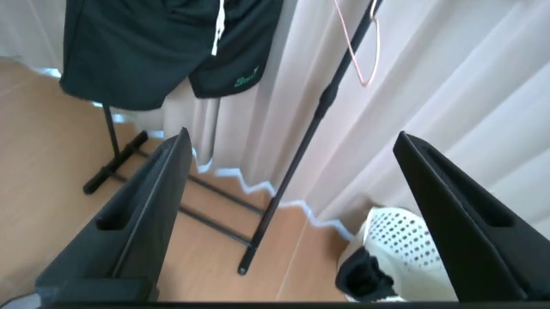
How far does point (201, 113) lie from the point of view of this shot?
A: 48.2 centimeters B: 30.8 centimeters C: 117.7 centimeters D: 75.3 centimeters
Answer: C
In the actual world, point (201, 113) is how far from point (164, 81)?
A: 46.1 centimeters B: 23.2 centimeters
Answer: A
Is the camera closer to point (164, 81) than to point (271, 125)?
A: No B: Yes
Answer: B
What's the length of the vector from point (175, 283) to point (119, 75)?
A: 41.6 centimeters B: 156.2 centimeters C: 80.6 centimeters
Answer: C
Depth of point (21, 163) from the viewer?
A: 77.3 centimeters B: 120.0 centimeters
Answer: B
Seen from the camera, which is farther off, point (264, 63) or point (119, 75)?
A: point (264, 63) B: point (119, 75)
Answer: A
